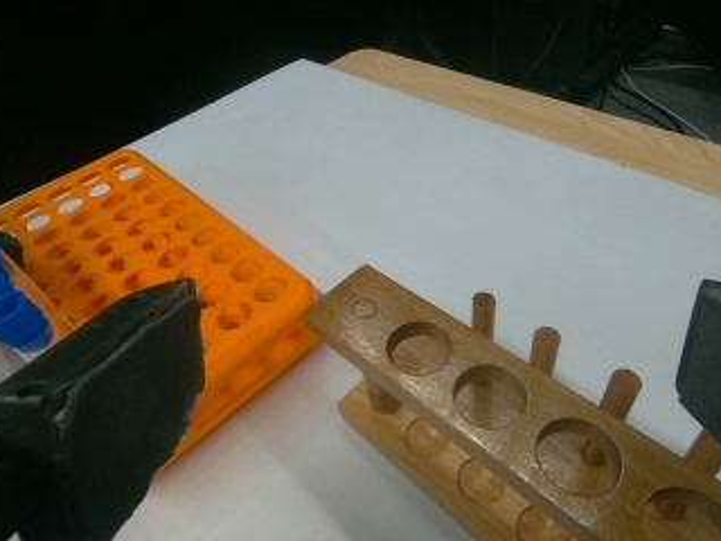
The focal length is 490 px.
Depth to pixel x=449, y=355, please. Measure in centimeters. Answer in JSON. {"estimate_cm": 17.6}
Give a pixel on a wooden rack, and its distance along the optical axis in centimeters. Answer in JSON. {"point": [499, 415], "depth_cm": 15.6}
Would pixel x=668, y=75 be more than 300 centimeters from the camera in this shot? Answer in JSON. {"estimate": false}
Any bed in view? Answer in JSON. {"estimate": false}
